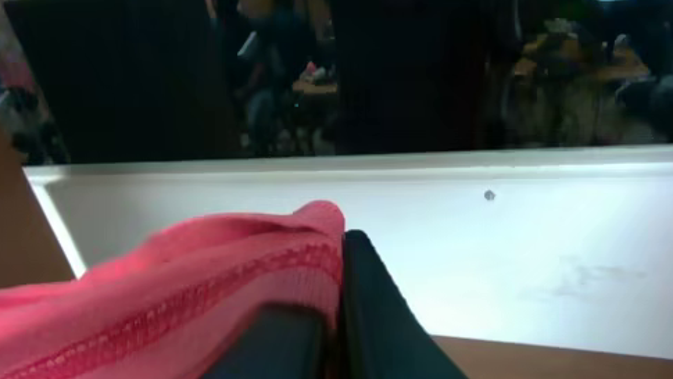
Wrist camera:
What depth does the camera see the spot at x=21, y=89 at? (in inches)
39.5 inches
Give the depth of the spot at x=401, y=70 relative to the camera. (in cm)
72.5 centimetres
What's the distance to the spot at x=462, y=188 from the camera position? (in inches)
29.0 inches
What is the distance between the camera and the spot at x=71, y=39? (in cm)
90.8 centimetres
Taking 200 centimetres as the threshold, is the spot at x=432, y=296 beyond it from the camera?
nope
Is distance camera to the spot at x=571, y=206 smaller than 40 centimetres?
nope
